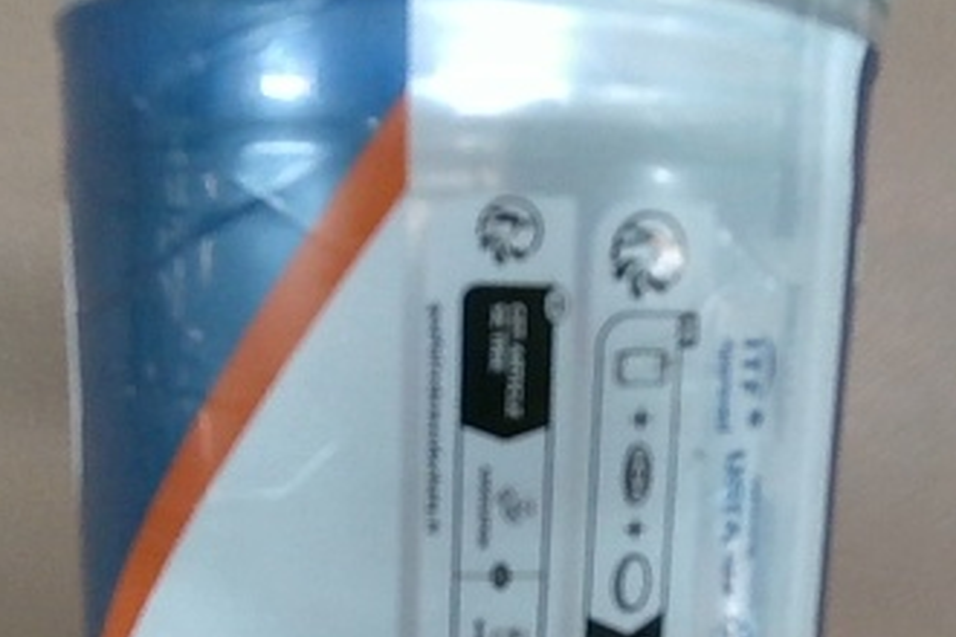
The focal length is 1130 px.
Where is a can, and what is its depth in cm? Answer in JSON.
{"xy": [462, 152], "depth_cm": 8.6}
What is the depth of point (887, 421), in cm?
24.3
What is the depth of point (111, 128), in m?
0.093
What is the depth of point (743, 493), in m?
0.099
